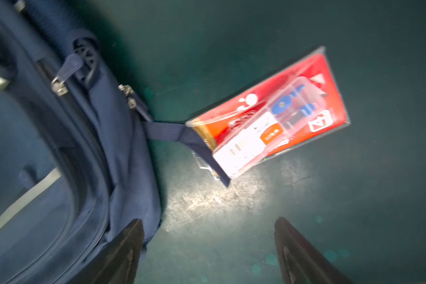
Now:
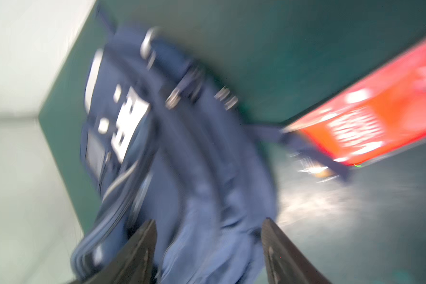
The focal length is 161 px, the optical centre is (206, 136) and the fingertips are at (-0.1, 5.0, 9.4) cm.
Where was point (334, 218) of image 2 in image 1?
[228, 214]
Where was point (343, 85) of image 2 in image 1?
[241, 88]
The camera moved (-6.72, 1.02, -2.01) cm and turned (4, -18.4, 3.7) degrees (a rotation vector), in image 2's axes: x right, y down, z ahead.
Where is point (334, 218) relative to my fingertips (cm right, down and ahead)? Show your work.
Same point in image 1: (228, 214)
Lens distortion: small
Without the rotation = (228, 214) rotated by (-4, 18.4, -3.7) degrees = (294, 235)
Shift in x = 294 - 334 = -40 px
Pixels from centre = 294 - 206 = 88 px
Depth = (focal length * move right - pixels from centre * move ahead) / shift = (161 * (-6.72) - 88 * (-2.01)) / (-40) = (-1081.92 - (-176.88)) / (-40) = -905.04 / (-40) = 22.6 cm
Right of the camera: about 18.0 cm
Down from the camera: about 10.7 cm
Offset = (right, down, depth) - fingertips = (18.0, 10.7, 22.6) - (-0.1, 5.0, 9.4) = (18.1, 5.7, 13.2) cm
Between the fingers? no
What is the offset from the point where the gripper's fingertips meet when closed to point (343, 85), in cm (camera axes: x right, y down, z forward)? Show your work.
Same point in image 1: (241, 88)
Lens distortion: small
Without the rotation = (241, 88) rotated by (-4, 18.4, -3.7) degrees = (297, 91)
Shift in x = 297 - 343 = -46 px
Pixels from centre = 297 - 206 = 91 px
Depth = (focal length * move right - pixels from centre * move ahead) / shift = (161 * (-6.72) - 91 * (-2.01)) / (-46) = (-1081.92 - (-182.91)) / (-46) = -899.01 / (-46) = 19.5 cm
Right of the camera: about 16.6 cm
Down from the camera: about -5.8 cm
Offset = (right, down, depth) - fingertips = (16.6, -5.8, 19.5) - (-0.1, 5.0, 9.4) = (16.7, -10.8, 10.1) cm
Between the fingers? no
